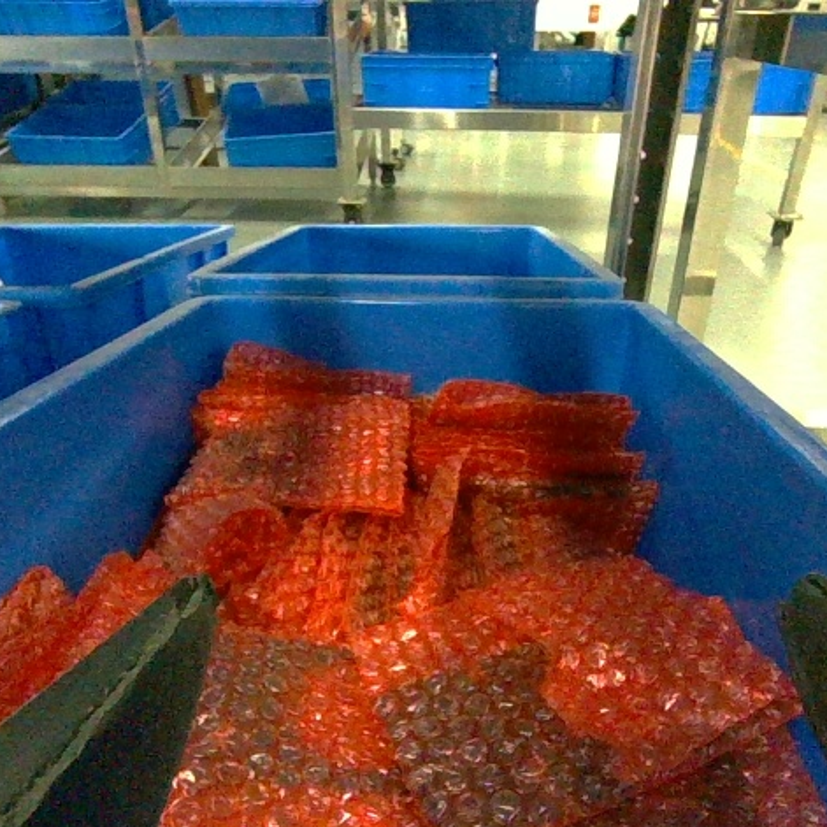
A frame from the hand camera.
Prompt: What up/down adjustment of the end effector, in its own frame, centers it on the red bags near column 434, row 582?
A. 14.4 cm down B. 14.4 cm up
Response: A.

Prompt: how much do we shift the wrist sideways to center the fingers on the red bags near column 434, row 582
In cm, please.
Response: 0.8 cm left

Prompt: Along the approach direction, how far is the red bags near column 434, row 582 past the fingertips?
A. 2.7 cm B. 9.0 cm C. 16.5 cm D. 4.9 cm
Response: C.

